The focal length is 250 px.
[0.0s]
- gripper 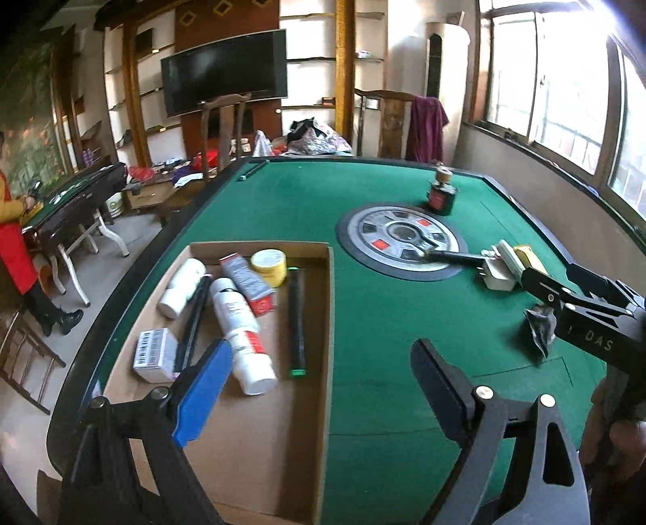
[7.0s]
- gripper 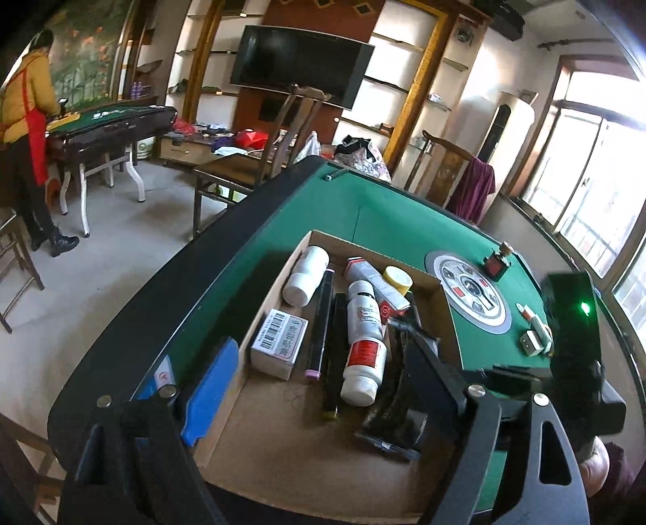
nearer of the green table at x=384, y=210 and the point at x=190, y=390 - The point at x=190, y=390
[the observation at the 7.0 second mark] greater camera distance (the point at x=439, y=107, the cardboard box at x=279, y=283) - The point at x=439, y=107
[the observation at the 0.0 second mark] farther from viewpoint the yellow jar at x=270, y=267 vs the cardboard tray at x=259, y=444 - The yellow jar
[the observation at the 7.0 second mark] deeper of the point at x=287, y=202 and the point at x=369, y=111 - The point at x=369, y=111
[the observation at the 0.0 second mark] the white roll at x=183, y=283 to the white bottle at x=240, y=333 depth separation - 6 centimeters
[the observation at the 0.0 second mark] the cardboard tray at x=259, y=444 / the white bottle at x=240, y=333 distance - 10 centimeters
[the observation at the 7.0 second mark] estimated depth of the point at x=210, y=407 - 8 centimeters
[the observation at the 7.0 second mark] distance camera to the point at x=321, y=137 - 210 centimeters
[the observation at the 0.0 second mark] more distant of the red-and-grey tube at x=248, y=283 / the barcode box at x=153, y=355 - The red-and-grey tube
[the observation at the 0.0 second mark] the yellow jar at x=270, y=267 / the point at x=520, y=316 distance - 34 centimeters
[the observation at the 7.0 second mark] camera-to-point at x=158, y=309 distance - 20 centimeters
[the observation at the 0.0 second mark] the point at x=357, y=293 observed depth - 30 centimeters
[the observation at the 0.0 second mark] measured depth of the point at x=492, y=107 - 137 centimeters
